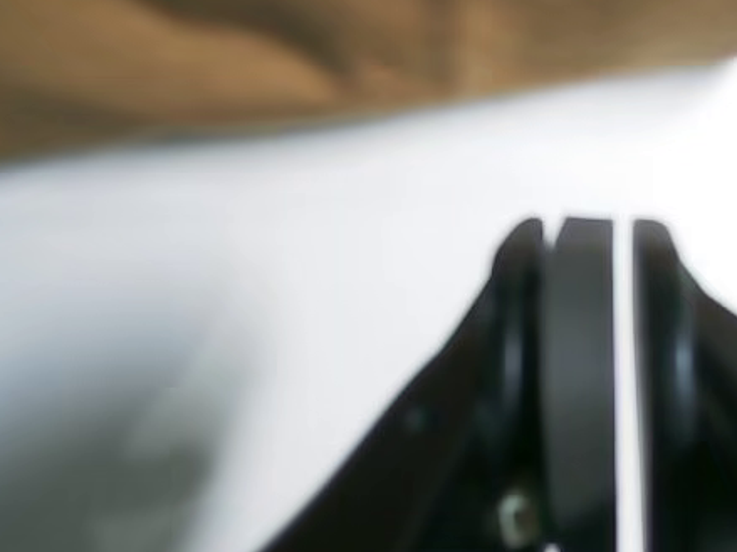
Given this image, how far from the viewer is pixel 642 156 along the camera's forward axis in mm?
212

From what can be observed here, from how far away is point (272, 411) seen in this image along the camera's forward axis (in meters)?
0.226

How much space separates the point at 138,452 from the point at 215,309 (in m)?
0.039

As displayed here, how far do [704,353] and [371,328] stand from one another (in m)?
0.137

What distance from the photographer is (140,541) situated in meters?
0.233

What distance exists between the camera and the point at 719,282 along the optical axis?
0.723 ft

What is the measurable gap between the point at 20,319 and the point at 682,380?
16.6 centimetres

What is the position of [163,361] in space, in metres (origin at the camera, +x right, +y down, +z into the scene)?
(-0.043, 0.020, 0.222)

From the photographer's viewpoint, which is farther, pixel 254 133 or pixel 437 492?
pixel 254 133

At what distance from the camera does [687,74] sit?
8.13 inches

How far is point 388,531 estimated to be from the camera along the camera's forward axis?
71 mm

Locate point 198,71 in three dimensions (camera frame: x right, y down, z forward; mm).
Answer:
(-29, -36, 182)

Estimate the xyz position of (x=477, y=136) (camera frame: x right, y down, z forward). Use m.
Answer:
(0.025, -0.031, 0.210)

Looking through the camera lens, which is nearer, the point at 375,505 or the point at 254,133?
the point at 375,505

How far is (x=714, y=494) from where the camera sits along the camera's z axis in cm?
8.4

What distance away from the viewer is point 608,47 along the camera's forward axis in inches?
6.75

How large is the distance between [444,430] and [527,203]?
13.7cm

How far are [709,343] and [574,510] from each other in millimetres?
22

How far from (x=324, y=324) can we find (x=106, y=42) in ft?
0.241

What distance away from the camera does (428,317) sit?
22.0 centimetres
